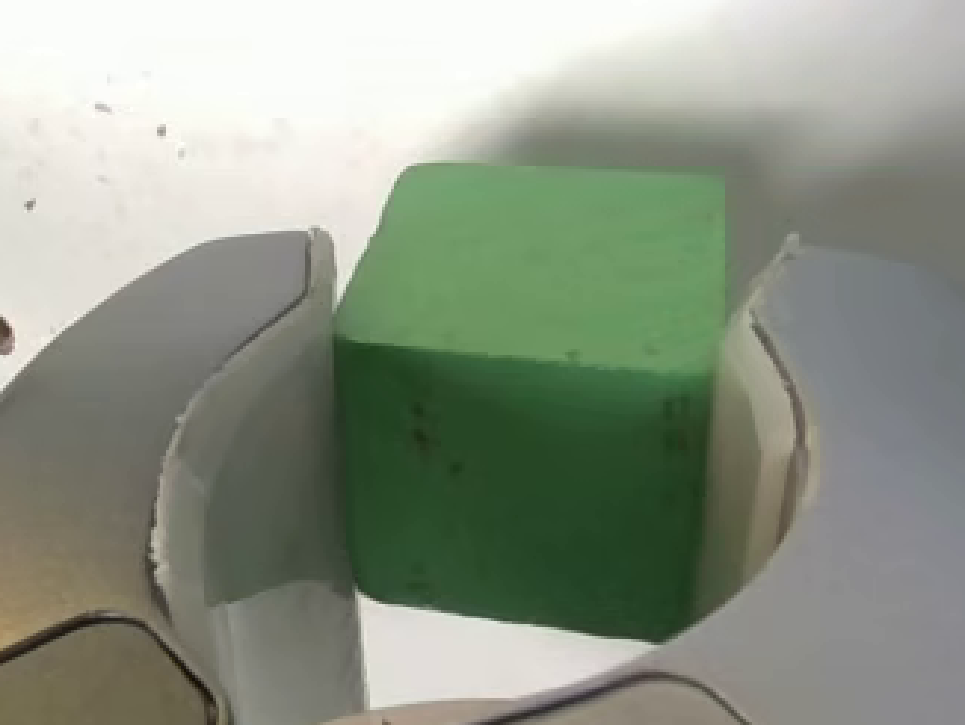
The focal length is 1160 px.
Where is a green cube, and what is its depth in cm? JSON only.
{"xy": [540, 389], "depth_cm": 10.9}
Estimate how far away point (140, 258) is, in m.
0.218
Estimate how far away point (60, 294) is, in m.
0.227
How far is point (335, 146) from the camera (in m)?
0.193
